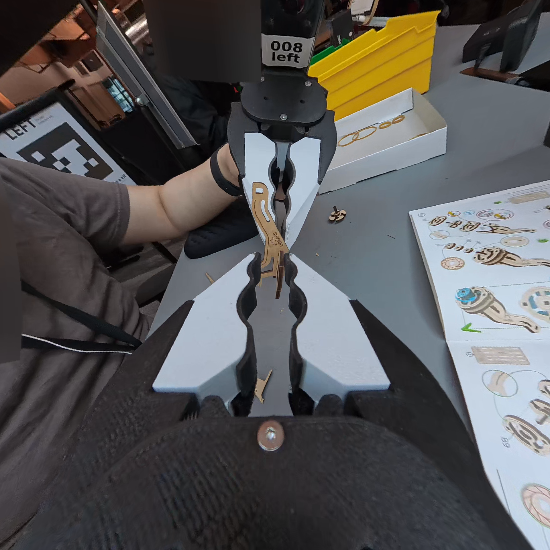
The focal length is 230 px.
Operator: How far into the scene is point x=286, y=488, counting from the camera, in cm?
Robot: Around 4.3 cm
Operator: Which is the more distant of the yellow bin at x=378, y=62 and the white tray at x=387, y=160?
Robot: The yellow bin
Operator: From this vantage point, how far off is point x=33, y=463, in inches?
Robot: Around 8.9 in
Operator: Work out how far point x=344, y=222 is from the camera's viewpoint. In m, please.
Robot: Around 0.298 m
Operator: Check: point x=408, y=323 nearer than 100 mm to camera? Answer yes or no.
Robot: No
